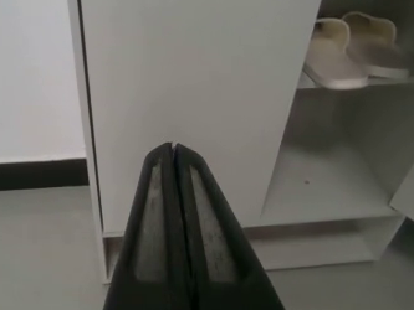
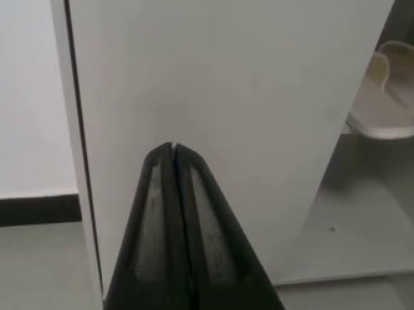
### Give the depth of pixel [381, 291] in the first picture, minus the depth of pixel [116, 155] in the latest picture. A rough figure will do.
0.45 meters

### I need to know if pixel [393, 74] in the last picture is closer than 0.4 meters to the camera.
no

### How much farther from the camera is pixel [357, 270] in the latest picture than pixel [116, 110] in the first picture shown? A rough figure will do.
0.16 meters

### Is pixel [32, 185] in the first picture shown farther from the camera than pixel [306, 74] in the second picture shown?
yes

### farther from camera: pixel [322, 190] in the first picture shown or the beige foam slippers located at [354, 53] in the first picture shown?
pixel [322, 190] in the first picture shown

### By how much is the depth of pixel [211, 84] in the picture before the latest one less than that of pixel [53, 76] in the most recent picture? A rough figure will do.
0.11 meters

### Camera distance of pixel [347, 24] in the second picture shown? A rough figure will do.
0.38 meters

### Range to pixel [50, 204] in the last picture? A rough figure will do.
0.81 meters

